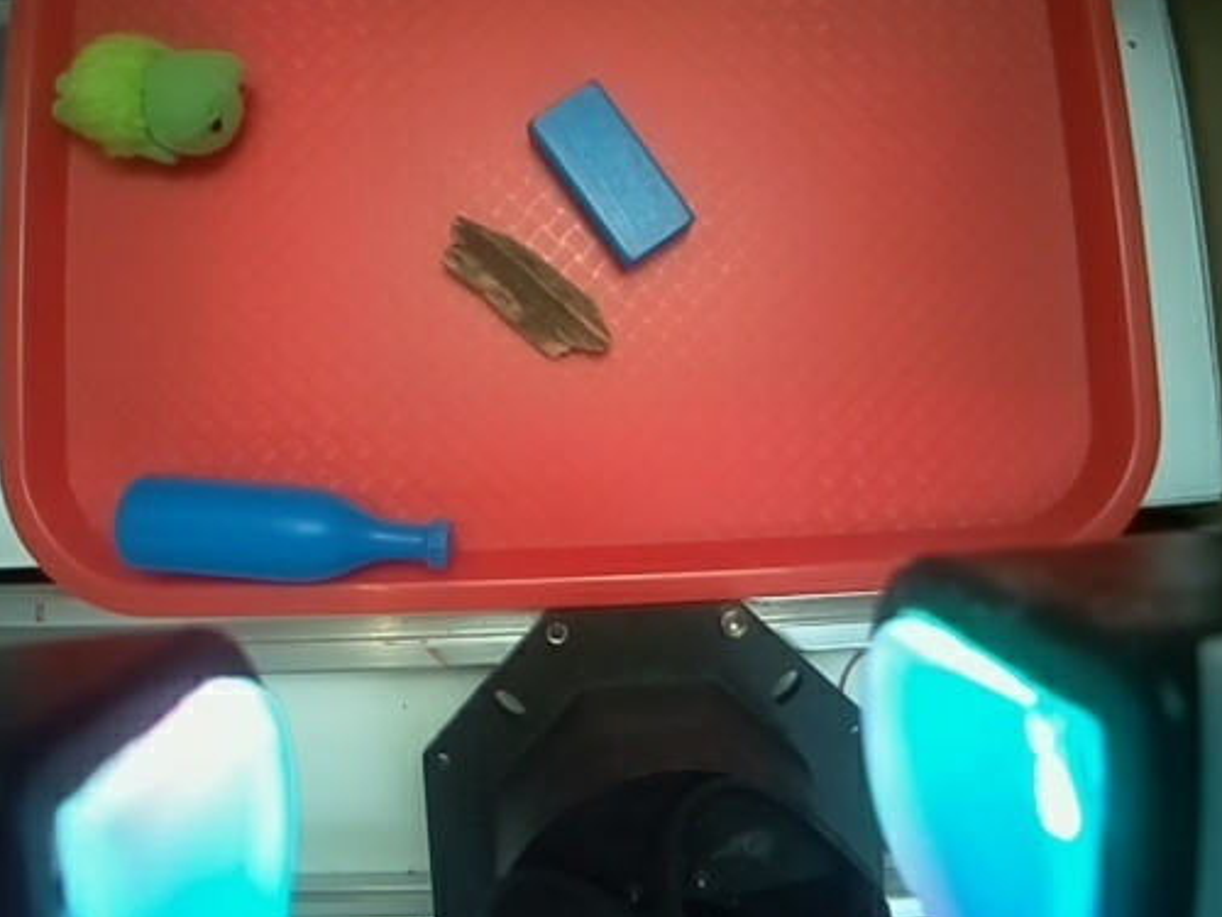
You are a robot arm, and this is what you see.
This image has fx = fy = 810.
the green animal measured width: 1.6 in
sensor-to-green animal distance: 10.3 in
